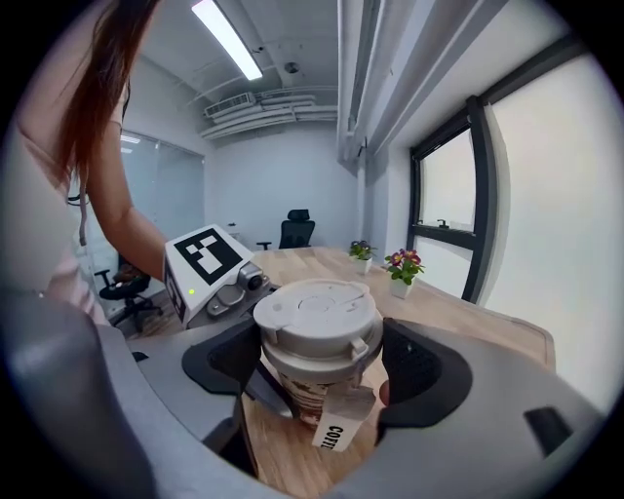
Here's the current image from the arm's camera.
the point at [316, 132] observed depth: 2.31m.
the point at [418, 151] vs the point at [289, 163] closest: The point at [418, 151].
depth order the point at [415, 140] vs the point at [302, 210] - farther: The point at [302, 210].
the point at [362, 127]-the point at [295, 172] closer to camera: The point at [362, 127].
